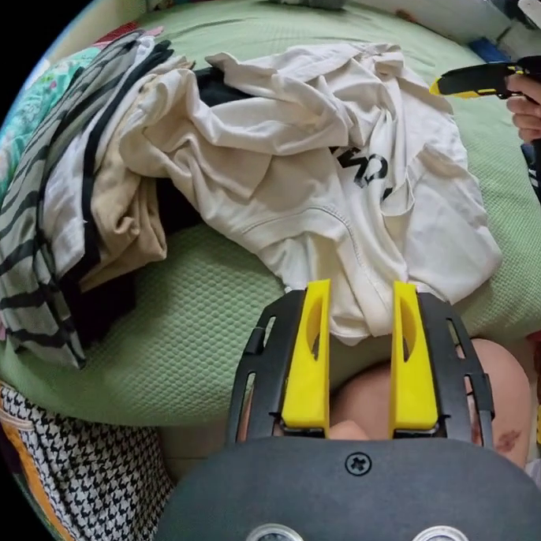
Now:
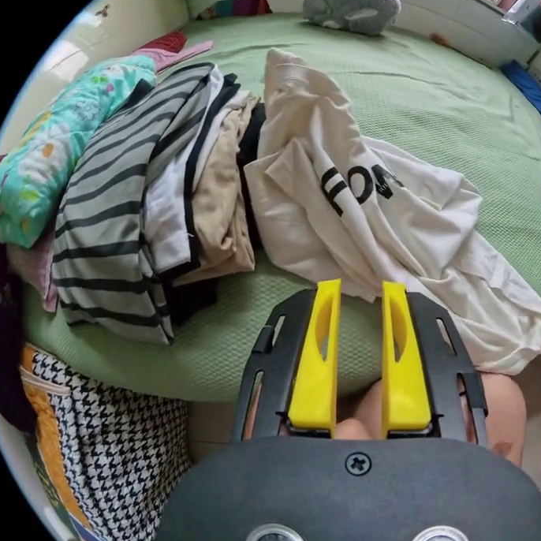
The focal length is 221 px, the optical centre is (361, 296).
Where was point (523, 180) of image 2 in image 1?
[499, 143]
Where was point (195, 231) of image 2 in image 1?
[92, 216]
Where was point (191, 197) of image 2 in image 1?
[93, 176]
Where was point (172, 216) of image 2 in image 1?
[66, 201]
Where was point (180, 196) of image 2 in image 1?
[78, 176]
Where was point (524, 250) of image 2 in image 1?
[508, 217]
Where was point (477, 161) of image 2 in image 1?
[449, 121]
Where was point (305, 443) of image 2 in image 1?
on the gripper
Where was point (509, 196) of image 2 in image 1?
[486, 159]
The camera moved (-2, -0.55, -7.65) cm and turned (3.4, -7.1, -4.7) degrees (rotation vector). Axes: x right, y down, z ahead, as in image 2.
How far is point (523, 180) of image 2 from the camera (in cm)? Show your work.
Match in image 1: (499, 143)
Lens distortion: too large to triangulate
Depth ≈ 45.1 cm
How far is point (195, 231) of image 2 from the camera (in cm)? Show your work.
Match in image 1: (92, 216)
Lens distortion: too large to triangulate
Depth ≈ 18.9 cm
